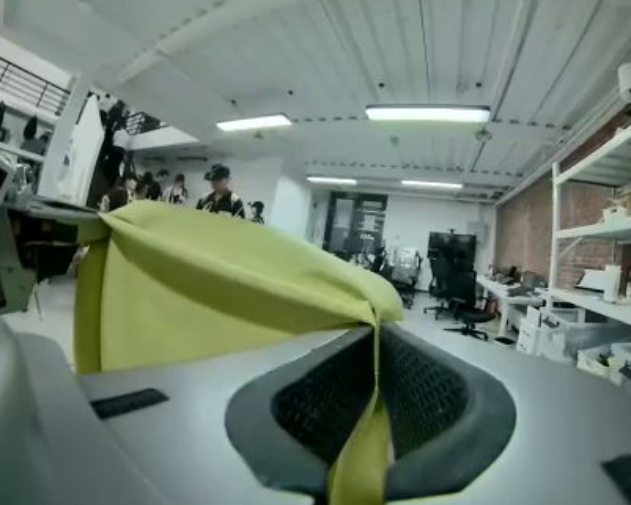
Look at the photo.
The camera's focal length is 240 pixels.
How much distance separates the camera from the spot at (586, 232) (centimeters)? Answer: 79.2 centimeters
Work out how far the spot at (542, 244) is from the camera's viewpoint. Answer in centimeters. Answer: 228.7 centimeters
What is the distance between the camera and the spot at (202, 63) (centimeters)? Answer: 218.8 centimeters
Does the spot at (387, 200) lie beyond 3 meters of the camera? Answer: yes
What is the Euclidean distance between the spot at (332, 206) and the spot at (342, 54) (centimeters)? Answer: 394.4 centimeters
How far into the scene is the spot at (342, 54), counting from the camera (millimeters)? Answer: 1693 millimeters
